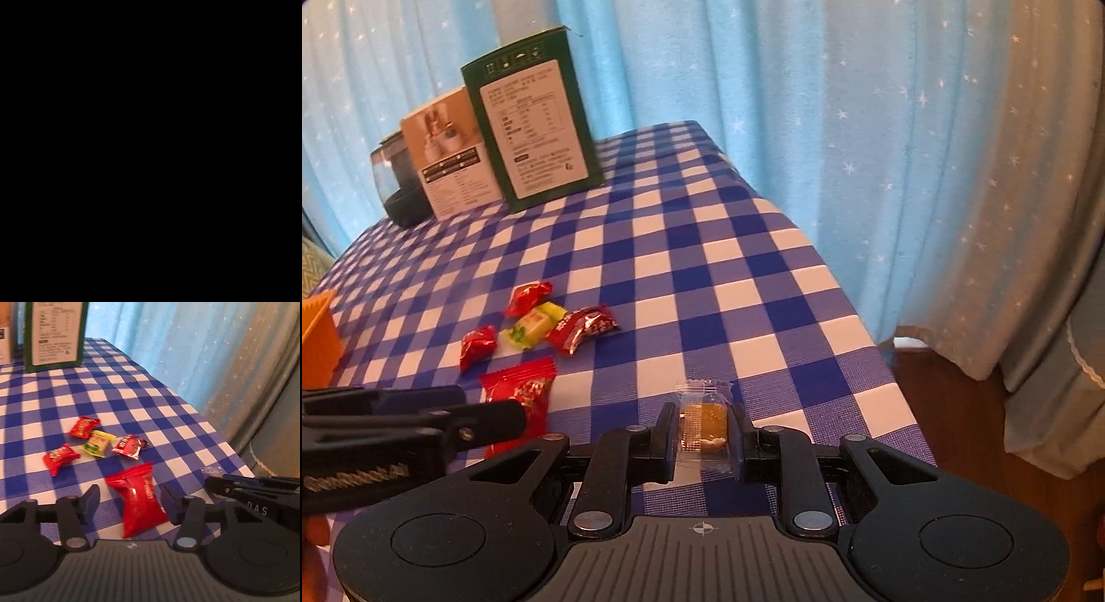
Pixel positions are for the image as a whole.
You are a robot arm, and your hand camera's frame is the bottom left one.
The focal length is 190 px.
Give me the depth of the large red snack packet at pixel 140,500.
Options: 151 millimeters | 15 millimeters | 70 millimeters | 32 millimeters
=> 151 millimeters
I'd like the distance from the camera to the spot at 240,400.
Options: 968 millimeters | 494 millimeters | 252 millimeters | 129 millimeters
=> 968 millimeters
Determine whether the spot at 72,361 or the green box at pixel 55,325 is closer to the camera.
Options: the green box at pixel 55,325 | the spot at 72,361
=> the green box at pixel 55,325
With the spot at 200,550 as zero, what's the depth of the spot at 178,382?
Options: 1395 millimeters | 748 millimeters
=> 748 millimeters
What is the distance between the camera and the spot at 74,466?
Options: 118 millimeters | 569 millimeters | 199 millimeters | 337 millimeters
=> 199 millimeters
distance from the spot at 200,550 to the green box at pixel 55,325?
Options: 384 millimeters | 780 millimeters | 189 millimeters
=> 384 millimeters
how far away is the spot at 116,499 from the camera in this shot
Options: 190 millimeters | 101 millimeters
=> 190 millimeters
